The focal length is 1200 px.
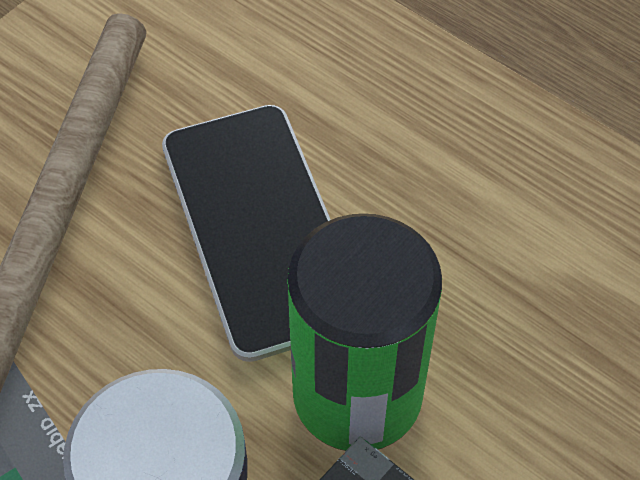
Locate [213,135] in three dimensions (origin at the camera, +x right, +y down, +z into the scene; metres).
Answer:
(-0.061, -0.060, 0.689)

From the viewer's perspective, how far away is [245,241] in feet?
2.137

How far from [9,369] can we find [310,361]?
0.174 metres

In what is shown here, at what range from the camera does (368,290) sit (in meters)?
0.504

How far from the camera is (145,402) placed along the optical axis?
0.571m

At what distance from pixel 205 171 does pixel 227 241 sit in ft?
0.160

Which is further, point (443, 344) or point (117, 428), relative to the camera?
point (443, 344)

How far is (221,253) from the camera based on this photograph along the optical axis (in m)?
0.647

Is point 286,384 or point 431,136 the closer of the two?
point 286,384

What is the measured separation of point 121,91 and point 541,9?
1.421 meters

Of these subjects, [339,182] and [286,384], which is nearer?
[286,384]

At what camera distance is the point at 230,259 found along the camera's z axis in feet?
2.117

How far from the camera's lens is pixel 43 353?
624 millimetres

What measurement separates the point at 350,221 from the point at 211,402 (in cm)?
11.8

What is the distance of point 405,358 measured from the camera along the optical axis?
1.688 feet

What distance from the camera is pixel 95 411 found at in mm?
569

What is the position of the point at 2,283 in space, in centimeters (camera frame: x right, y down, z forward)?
(-16.3, 2.2, 61.7)
